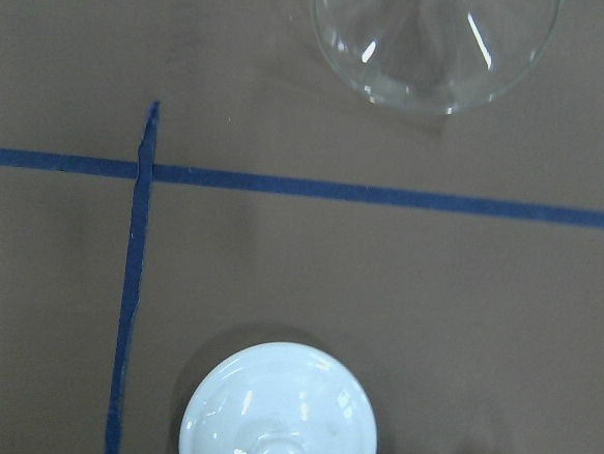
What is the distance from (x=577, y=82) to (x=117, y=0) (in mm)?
269

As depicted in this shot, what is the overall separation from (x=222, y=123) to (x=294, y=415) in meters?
0.164

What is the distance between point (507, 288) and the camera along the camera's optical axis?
281 millimetres

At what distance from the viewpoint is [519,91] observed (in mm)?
282

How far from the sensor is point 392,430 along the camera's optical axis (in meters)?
0.276

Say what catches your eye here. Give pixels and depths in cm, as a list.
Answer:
- funnel (437, 38): 27.8 cm

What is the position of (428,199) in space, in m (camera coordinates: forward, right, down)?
(0.279, 0.072, -0.016)

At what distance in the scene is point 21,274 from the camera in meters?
0.264

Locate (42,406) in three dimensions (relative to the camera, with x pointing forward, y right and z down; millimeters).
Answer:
(263, -144, 100)

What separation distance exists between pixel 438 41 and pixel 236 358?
211 mm

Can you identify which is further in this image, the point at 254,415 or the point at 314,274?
the point at 314,274

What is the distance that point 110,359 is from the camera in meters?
0.266

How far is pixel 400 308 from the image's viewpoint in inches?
10.92

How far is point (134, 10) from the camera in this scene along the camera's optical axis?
0.269 m

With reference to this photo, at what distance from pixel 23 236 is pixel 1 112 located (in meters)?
0.071

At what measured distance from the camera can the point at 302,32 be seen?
10.83 inches

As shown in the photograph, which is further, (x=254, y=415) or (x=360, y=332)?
(x=360, y=332)
